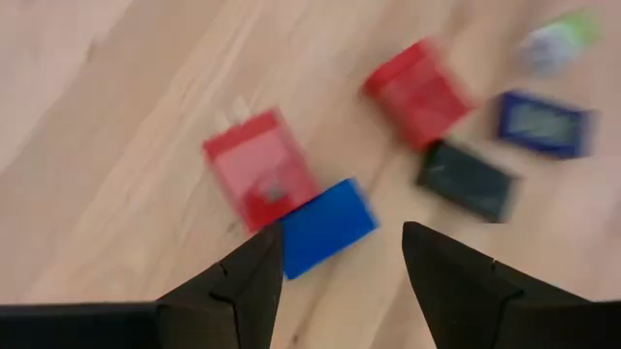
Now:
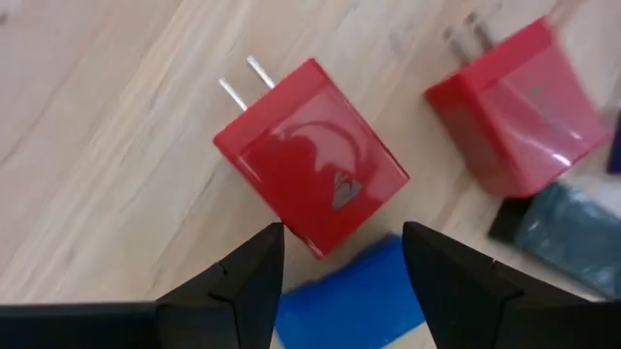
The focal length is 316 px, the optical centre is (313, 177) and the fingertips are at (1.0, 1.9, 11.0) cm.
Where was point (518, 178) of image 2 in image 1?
[417, 134]
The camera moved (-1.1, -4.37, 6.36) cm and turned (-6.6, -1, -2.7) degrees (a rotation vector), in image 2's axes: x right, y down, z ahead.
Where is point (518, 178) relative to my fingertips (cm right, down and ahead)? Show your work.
Same point in image 1: (417, 134)
Lens distortion: small
Corrected for the turn = (417, 134) rotated by (6.6, 1, 2.7) degrees = (428, 101)
Disparity in x = 428 - 518 = -90 px
Pixels from centre = 428 - 313 = 115 px
Depth = (focal length × move right - pixels from centre × move ahead) / disparity = (316 × (-1.1) - 115 × 6.36) / (-90) = (-347.6 - 731.4) / (-90) = -1079 / (-90) = 12.0 cm
Right of the camera = (x - centre x) × depth / focal length = (518 - 313) × 12.0 / 316 = 7.8 cm
Down from the camera = (y - centre y) × depth / focal length = (178 - 177) × 12.0 / 316 = 0.0 cm
From the fingertips = (right, down, depth) - fingertips = (7.8, 0.0, 12.0) - (1.0, 1.9, 11.0) = (6.8, -1.9, 1.0) cm
Between the fingers? no
